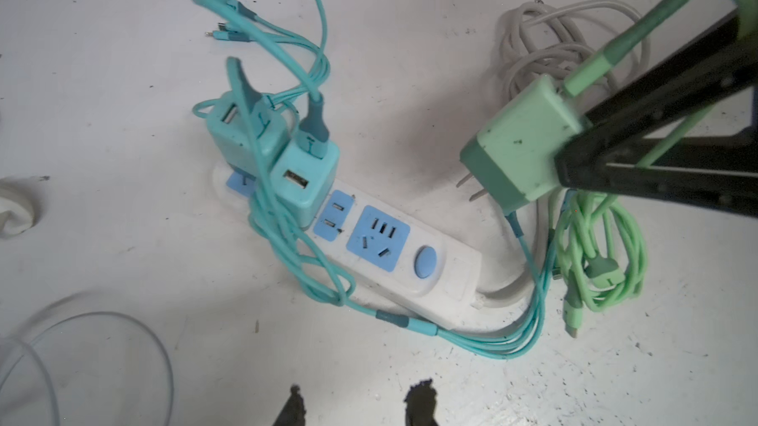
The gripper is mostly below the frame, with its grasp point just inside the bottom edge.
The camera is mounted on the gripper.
Query: Which direction and how far sideways to align the fingertips with the white adapter block located at (x=440, y=296)?
Options: left: 2 inches | right: 2 inches
Result: right: 2 inches
Query: How far in the gripper's pointing direction does the white adapter block located at (x=440, y=296) lie beyond the fingertips?
Options: 3 inches | 2 inches
Result: 3 inches
